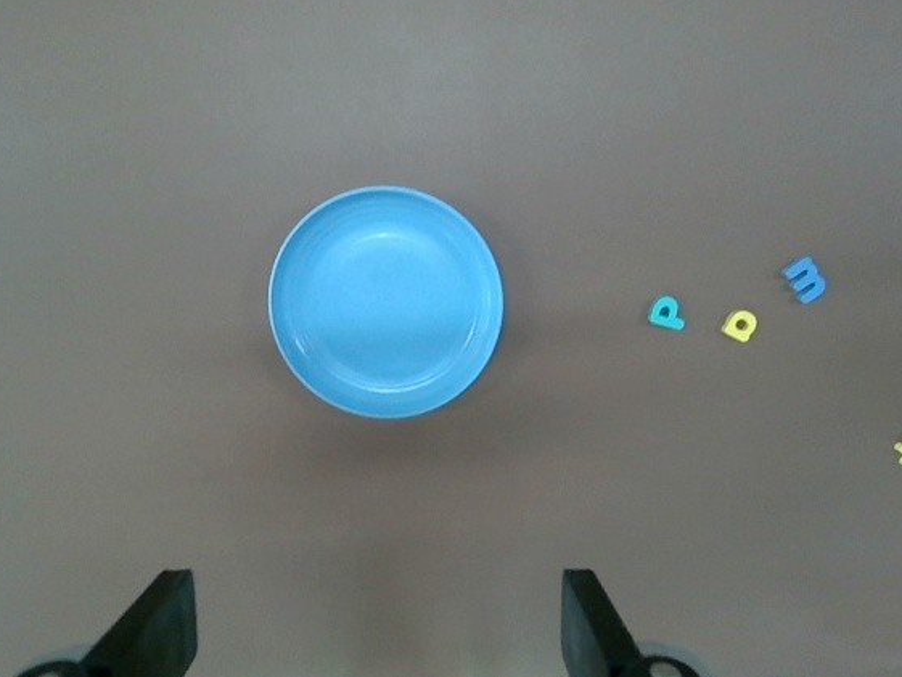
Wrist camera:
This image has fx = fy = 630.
width of the blue plate? Reply in plain English. Answer: Close to 196 millimeters.
Let me know the depth of the blue plate. Reply in plain English. Answer: It's 541 millimeters away.
